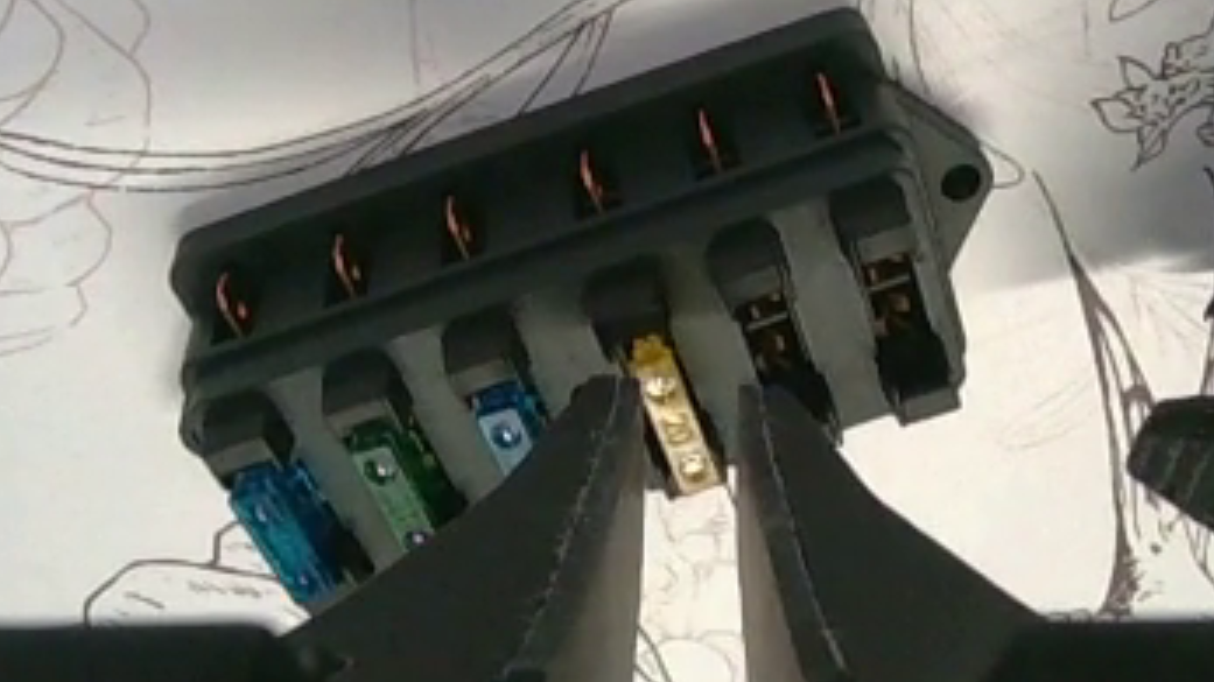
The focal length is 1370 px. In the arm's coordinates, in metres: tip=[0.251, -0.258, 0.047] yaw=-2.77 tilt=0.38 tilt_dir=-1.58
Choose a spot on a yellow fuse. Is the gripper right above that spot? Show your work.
Yellow fuse: at (673, 414)
Spot straight below the gripper: (629, 328)
Error right in the picture ≈ 0.004 m
Error up in the picture ≈ -0.014 m
Picture right, in the arm's axes = (cos(yaw), sin(yaw)) = (cos(-2.77), sin(-2.77)) = (-0.932, -0.363)
Picture up, in the arm's axes = (-sin(yaw), cos(yaw)) = (0.363, -0.932)
Move = error right × picture right + error up × picture up = 0.004 × (-0.932, -0.363) + (-0.014) × (0.363, -0.932) = (-0.009, 0.012) m
New position = tip + move = (0.251, -0.258) + (-0.009, 0.012) = (0.242, -0.246) m
Length of the move = √((-0.009)² + 0.012²) = 0.015 m
Lined up (within 0.02 m)? 0.015 < 0.02, so yes
